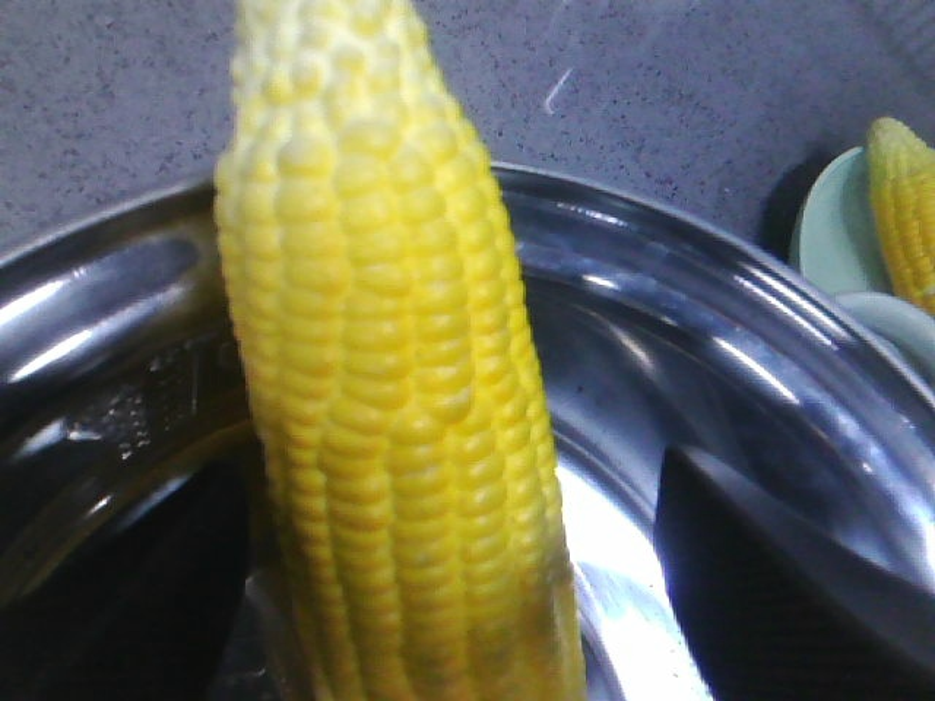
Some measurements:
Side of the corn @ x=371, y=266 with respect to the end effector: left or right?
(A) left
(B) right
(A) left

